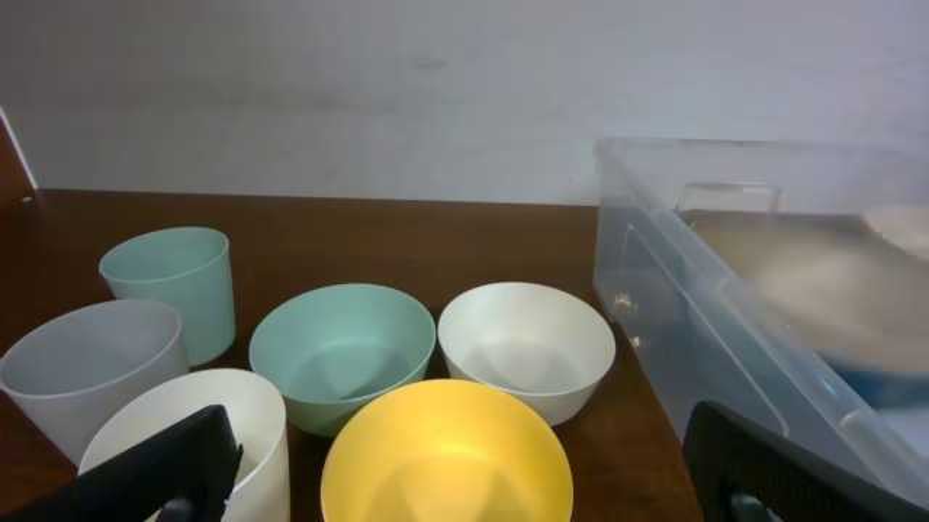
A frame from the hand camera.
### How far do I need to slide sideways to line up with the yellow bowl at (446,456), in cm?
Probably 1.1 centimeters left.

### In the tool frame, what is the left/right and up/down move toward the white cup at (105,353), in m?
Aligning the claw with the white cup at (105,353) in the tool frame takes 0.213 meters left and 0.097 meters down.

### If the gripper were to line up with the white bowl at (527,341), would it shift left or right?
right

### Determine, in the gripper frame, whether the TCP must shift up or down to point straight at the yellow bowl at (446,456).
You'd move down.

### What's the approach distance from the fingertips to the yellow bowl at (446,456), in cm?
I'd say 13.2 centimeters.

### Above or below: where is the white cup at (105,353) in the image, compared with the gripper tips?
In the image, the white cup at (105,353) is above the gripper tips.

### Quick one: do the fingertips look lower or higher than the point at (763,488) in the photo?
In the photo, the fingertips appear higher than the point at (763,488).

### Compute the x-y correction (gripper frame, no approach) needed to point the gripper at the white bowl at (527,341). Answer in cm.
Move the gripper 5.0 centimeters right and 15.1 centimeters down.

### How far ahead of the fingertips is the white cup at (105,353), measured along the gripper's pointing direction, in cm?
15.3 centimeters forward.

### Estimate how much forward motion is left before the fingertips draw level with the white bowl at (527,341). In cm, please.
24.2 centimeters more.

